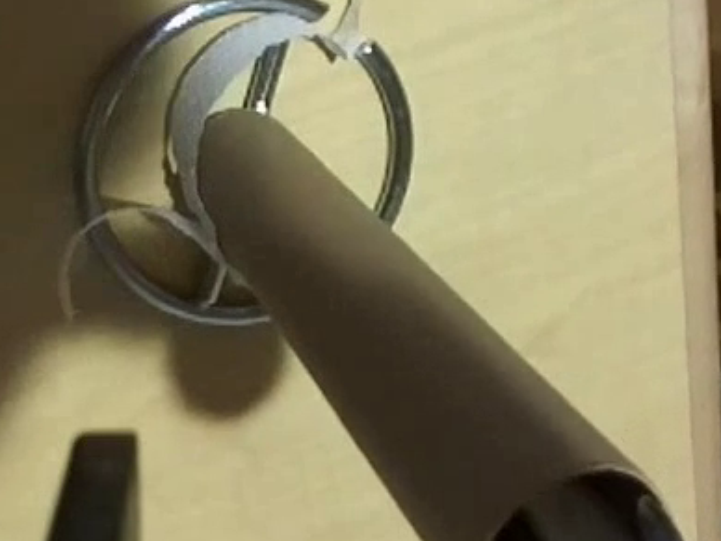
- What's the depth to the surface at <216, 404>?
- Roughly 57.4 centimeters
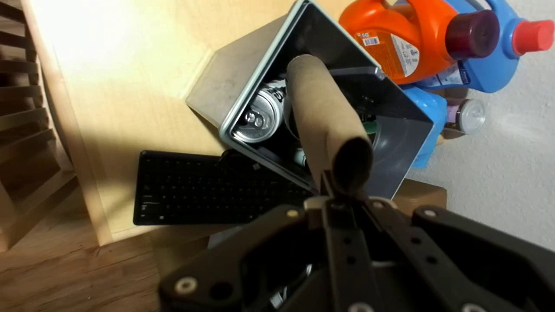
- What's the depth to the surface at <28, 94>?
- Roughly 61.2 centimeters
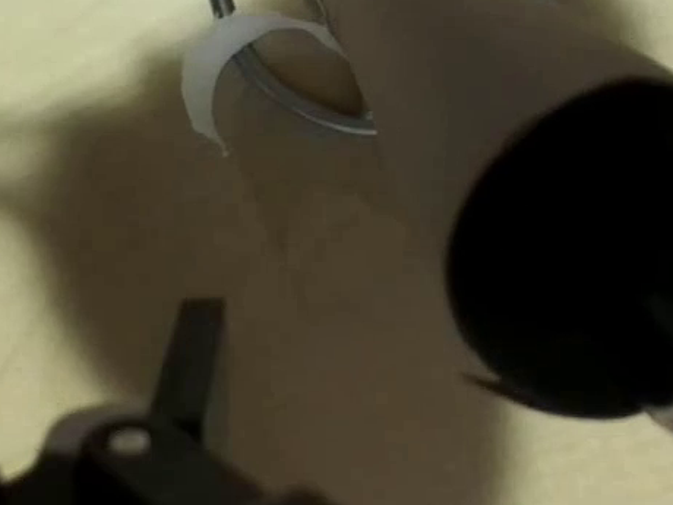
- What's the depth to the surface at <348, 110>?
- Roughly 42.9 centimeters
